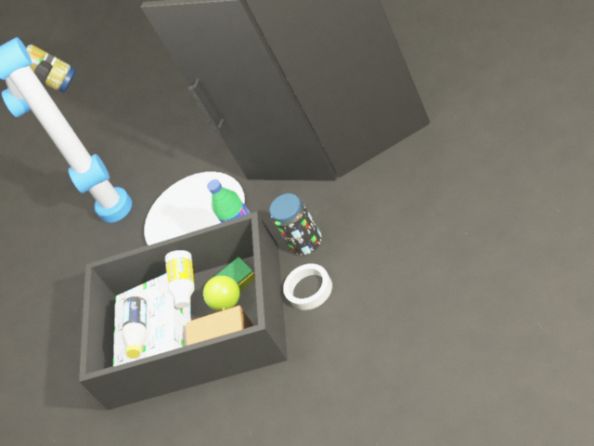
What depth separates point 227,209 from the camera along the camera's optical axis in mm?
2418

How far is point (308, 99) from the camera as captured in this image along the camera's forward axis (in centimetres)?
238.0

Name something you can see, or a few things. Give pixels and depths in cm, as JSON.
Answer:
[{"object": "bottle", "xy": [134, 322], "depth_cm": 233.9}]

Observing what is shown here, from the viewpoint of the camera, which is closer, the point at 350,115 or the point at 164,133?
the point at 350,115

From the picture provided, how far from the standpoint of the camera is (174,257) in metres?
2.392

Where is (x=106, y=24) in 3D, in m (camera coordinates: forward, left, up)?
(3.229, 0.531, 0.552)

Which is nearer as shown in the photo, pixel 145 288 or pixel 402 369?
pixel 402 369

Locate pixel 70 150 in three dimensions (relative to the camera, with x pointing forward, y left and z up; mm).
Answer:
(2590, 507, 163)

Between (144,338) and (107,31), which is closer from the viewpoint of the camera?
(144,338)

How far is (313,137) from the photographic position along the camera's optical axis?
2.447 m

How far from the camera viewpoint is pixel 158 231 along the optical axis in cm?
264.4

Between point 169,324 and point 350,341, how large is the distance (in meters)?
0.374

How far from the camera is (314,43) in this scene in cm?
229.3

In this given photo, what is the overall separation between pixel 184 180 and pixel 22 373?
1.868 feet

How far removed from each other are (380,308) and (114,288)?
623mm

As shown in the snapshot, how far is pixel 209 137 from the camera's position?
9.161 ft

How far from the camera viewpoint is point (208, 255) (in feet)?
8.171

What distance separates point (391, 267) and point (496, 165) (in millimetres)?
312
